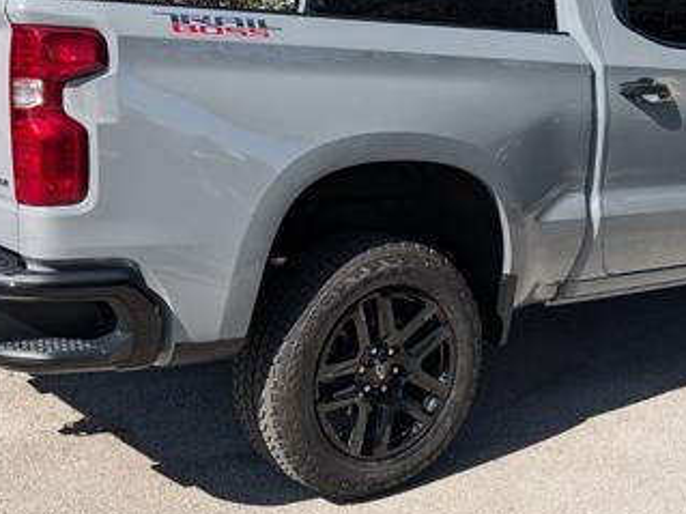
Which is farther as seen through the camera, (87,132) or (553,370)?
(553,370)

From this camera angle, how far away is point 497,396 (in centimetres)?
472

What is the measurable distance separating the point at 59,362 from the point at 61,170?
51cm

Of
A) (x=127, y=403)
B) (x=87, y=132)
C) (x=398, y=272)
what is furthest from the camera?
(x=127, y=403)

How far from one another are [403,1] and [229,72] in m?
1.75

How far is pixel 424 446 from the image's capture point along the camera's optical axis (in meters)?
3.82

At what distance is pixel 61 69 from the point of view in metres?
2.96

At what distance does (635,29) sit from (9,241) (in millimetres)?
2354

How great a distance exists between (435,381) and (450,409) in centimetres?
12

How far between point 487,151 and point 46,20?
145 cm

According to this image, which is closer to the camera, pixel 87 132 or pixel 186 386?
pixel 87 132

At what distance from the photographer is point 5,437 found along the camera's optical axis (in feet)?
13.8

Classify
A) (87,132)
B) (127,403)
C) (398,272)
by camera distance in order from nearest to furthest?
(87,132) → (398,272) → (127,403)

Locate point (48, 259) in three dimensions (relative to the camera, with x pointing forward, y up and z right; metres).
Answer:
(3.06, 0.00, -0.77)

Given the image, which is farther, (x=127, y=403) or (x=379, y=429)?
(x=127, y=403)

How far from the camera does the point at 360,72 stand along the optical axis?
3371 mm

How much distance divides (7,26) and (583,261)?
84.8 inches

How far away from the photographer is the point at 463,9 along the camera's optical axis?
4408mm

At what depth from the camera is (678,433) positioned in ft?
14.3

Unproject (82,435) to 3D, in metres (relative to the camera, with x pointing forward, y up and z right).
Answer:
(4.26, -0.64, -0.94)

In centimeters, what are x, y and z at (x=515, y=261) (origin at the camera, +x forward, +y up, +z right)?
(386, -2, 59)

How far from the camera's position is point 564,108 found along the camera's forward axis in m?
3.86

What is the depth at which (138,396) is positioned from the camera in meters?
4.65
